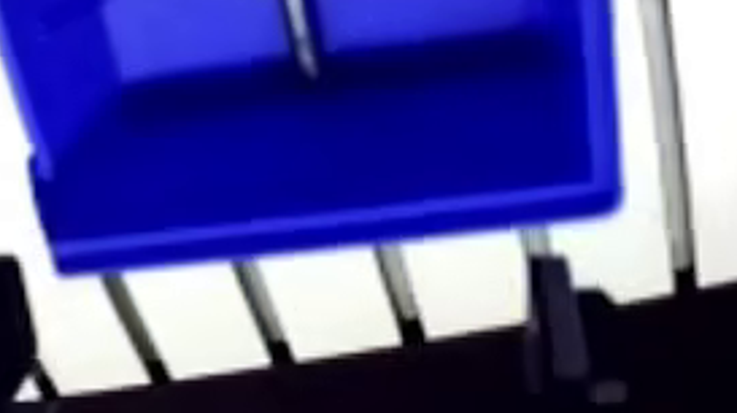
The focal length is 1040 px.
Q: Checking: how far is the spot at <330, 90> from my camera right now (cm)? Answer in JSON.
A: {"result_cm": 30.5}
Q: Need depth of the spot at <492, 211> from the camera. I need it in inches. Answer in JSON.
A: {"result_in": 10.1}
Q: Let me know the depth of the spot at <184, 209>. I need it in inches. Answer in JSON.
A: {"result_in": 10.8}
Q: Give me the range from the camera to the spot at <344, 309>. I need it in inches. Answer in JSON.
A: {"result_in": 14.5}
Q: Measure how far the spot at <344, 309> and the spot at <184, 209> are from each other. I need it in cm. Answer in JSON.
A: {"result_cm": 10.7}
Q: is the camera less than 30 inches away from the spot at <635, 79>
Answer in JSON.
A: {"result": true}
